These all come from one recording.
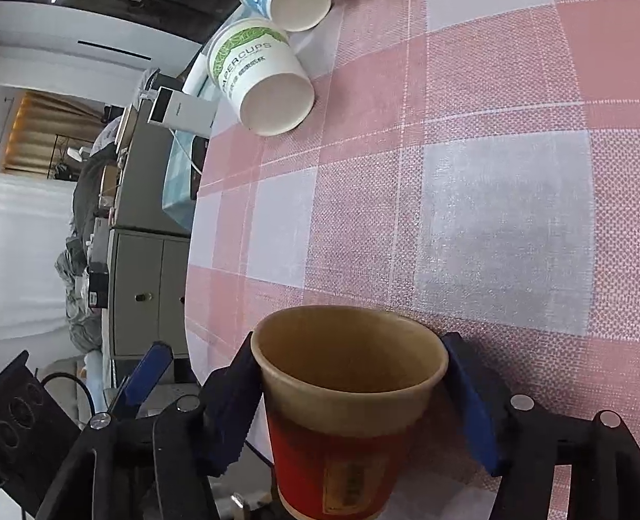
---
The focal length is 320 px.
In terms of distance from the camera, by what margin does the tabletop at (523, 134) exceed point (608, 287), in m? 0.027 meters.
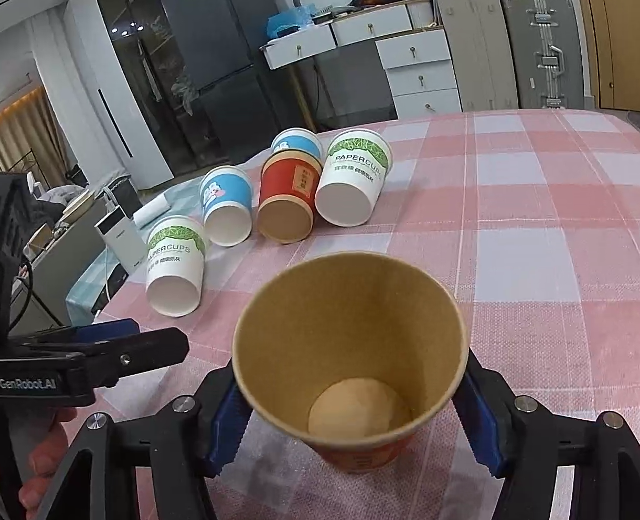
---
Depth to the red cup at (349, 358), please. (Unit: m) 0.143 meters.
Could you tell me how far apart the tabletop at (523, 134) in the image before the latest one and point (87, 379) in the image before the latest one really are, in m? 2.217 meters.
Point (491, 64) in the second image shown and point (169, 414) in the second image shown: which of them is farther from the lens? Point (491, 64) in the second image shown.
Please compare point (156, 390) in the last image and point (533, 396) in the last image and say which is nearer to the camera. Point (533, 396) in the last image.
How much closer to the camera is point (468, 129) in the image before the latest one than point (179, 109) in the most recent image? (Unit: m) 1.995 meters.
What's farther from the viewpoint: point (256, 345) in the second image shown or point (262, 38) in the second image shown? Point (262, 38) in the second image shown.
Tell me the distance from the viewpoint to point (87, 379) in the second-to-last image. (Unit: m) 1.501 meters.
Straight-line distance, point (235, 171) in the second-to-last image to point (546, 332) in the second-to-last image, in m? 0.274 meters.
